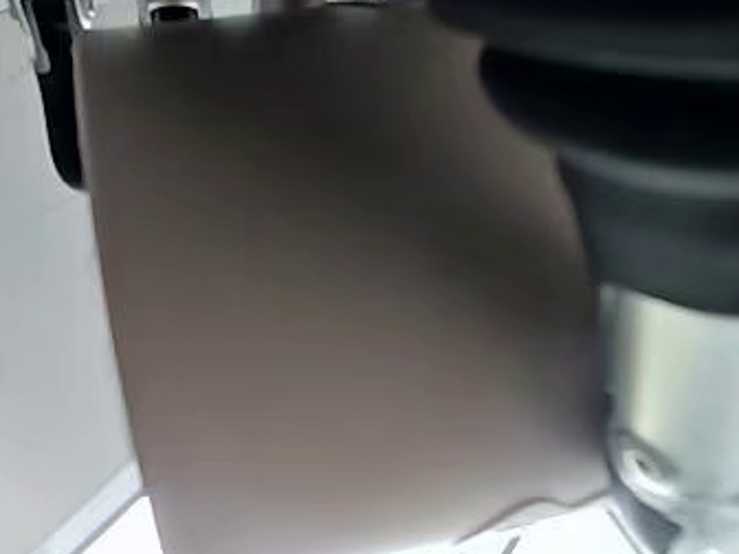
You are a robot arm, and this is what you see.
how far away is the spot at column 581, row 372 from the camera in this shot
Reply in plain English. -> The z-distance from the camera to the spot at column 581, row 372 is 9.5 cm.
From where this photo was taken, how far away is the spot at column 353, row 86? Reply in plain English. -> Along the camera's viewing axis, the spot at column 353, row 86 is 10.6 cm out.
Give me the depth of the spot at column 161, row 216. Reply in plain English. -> The spot at column 161, row 216 appears at a camera distance of 9.0 cm.
